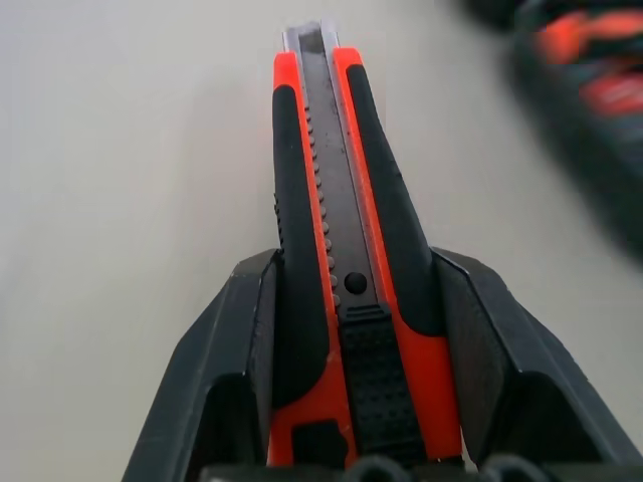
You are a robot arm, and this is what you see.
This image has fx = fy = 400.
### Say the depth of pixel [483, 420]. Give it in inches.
2.5 inches

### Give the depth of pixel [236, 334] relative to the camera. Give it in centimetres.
6.2 centimetres

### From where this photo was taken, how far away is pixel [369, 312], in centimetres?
8.0 centimetres

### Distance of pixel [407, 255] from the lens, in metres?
0.085 metres

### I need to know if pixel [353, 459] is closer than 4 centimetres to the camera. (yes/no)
no

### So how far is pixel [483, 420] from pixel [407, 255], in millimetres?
35 millimetres

